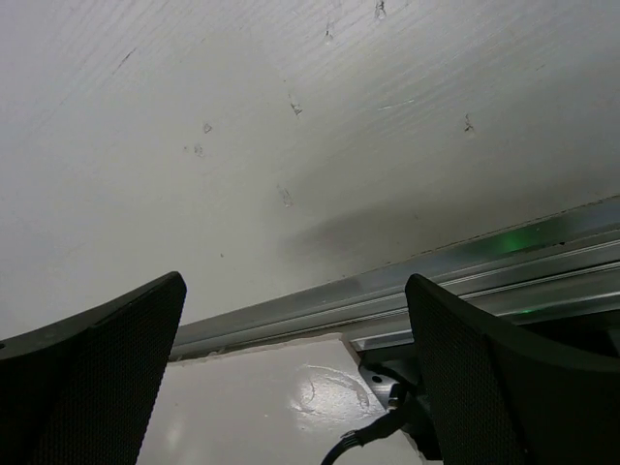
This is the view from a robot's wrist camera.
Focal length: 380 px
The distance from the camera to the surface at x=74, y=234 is 276 mm.
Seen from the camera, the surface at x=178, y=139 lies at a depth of 197 mm.
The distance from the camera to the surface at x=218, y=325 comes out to 278 mm.
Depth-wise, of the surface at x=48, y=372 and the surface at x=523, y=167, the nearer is the surface at x=48, y=372.
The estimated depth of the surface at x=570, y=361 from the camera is 67 mm.
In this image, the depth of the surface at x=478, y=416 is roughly 87 mm.
